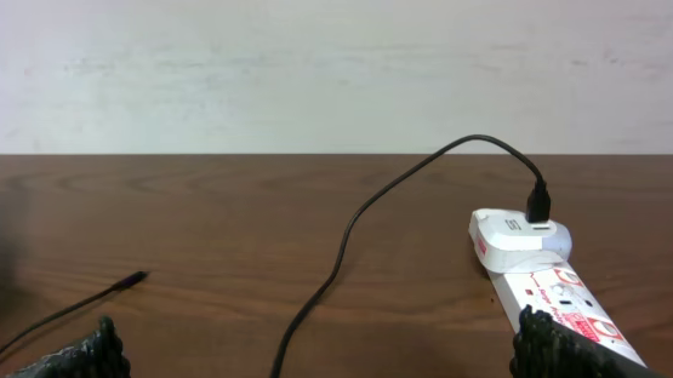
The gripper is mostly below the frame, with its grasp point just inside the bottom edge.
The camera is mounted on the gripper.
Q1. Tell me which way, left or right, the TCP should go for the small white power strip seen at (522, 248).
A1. Right.

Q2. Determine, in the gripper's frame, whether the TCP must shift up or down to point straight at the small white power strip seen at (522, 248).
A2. Down.

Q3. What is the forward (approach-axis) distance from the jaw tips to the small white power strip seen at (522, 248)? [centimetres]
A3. 20.1 cm.

